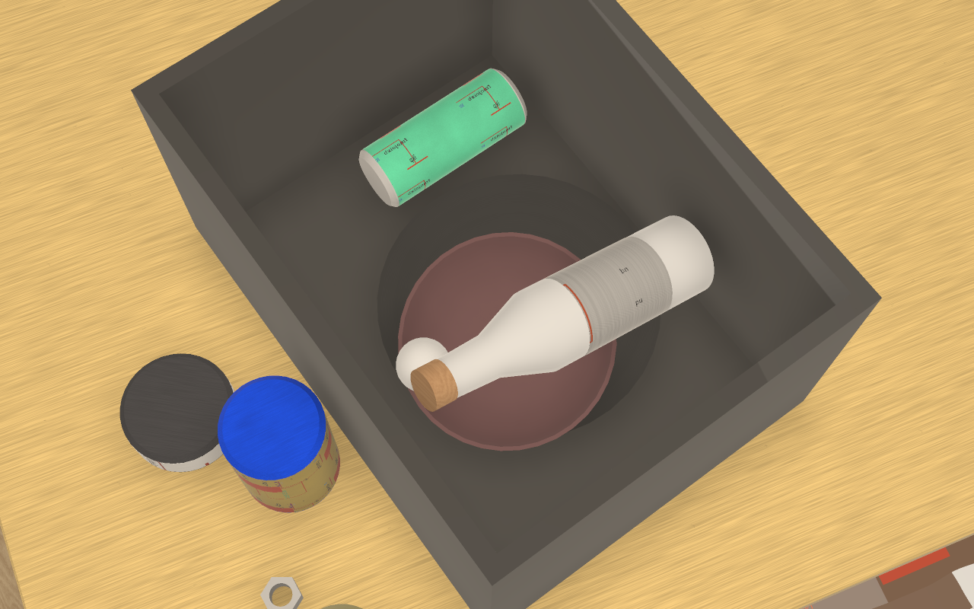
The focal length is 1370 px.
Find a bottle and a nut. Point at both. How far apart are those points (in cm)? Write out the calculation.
Bottle: at (575, 310), depth: about 91.1 cm
Nut: at (279, 583), depth: about 98.7 cm
Gap in the image plane: about 28.7 cm
Depth gap = 98.7 - 91.1 = 7.6 cm
Total distance = sqrt(gap in the image plane^2 + depth gap^2) = sqrt(28.7^2 + 7.6^2) = 29.7 cm
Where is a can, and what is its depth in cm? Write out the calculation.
Position in the image: (443, 137)
Opposite edges: (371, 184), (517, 89)
Size in the image = sqrt((517 - 371)^2 + (184 - 89)^2) = 174 px
True size: about 13.9 cm
Depth = focal length * true size / size in the image = 1370 * 13.9 / 174 = 109.4 cm
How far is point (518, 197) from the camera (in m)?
1.090
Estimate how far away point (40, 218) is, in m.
1.103
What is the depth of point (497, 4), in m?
1.077
